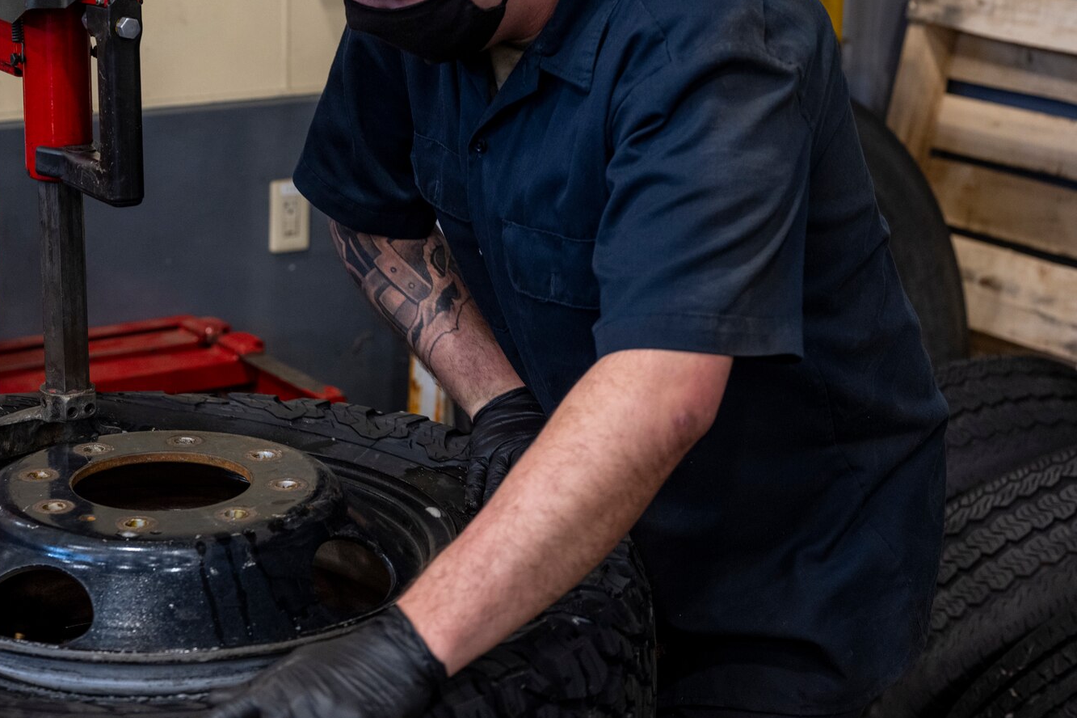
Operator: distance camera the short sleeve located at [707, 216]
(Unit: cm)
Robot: 199 centimetres.
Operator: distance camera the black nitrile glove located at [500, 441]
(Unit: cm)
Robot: 241 centimetres.
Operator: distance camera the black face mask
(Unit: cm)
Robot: 222 centimetres.
